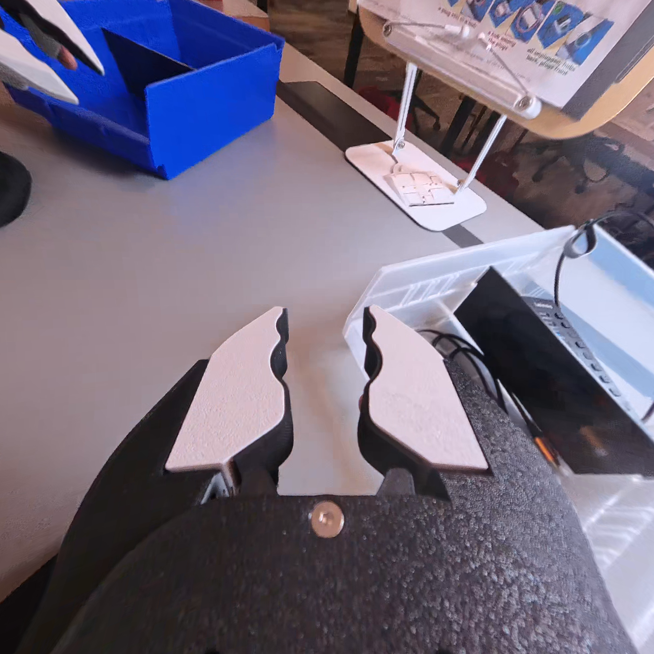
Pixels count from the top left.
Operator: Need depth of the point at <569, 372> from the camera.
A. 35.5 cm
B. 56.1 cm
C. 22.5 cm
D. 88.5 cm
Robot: C
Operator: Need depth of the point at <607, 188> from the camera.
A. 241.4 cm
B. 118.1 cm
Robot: A
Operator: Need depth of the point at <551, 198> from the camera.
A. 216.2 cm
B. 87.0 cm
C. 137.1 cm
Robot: A
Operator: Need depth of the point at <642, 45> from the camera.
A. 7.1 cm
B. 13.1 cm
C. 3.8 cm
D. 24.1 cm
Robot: D
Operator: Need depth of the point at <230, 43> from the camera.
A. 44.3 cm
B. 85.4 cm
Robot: A
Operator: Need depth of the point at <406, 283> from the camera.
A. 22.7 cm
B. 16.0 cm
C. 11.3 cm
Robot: A
